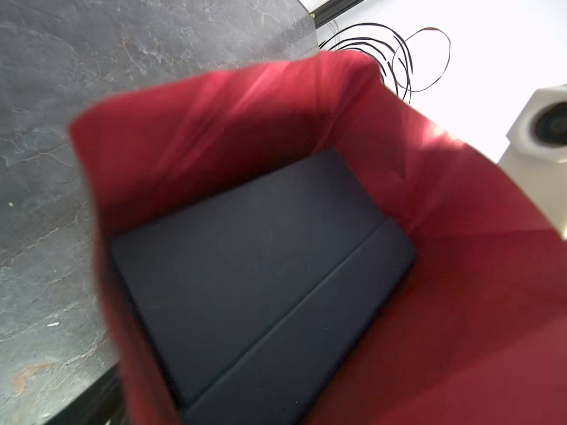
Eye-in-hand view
What's the distance to the surface at (96, 300) from the camera position? Roughly is fine. Reply in plain English.
Answer: Close to 157 millimetres.
Estimate depth: the surface at (531, 124). Roughly is fine. Reply in plain English.
Answer: I'd say 141 millimetres.
Measure the straight-line distance from the surface at (133, 38) to the surface at (226, 24). Roughly is fine. Reply in plain English.
Answer: 157 millimetres
distance from camera to the surface at (133, 38)? Roughly is fine. Reply in plain English.
Answer: 202 millimetres.
